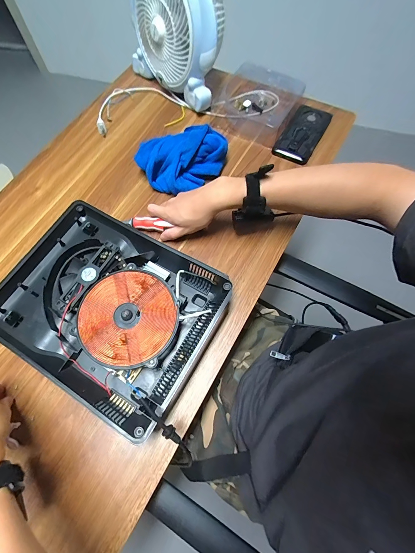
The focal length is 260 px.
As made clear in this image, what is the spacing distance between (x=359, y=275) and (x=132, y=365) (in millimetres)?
750

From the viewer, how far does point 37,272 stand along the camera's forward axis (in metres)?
0.457

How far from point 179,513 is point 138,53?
1.023m

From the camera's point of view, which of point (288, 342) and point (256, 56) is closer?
point (288, 342)

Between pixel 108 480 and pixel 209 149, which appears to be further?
pixel 209 149

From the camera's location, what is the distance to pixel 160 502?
0.404 metres

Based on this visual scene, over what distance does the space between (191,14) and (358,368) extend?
2.322 ft

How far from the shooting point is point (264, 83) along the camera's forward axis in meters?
0.736

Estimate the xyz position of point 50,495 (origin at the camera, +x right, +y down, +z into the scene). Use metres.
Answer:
(-0.225, 0.313, 0.337)

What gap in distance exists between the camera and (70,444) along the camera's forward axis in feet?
1.201

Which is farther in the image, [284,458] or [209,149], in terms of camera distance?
[209,149]

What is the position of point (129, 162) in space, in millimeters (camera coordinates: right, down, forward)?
(-188, -265, 624)

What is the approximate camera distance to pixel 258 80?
0.736 meters

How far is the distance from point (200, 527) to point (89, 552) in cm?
17.2

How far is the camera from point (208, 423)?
490 mm

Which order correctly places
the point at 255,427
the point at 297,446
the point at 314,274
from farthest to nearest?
the point at 314,274
the point at 255,427
the point at 297,446

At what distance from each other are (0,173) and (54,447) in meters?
1.049

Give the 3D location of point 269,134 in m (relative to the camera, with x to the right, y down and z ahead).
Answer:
(0.138, -0.321, 0.636)

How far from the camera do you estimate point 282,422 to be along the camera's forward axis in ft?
1.302

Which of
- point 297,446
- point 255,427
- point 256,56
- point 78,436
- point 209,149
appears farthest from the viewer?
point 256,56

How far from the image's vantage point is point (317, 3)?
419mm

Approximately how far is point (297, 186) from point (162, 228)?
241 millimetres

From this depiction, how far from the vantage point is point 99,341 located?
38.0 cm
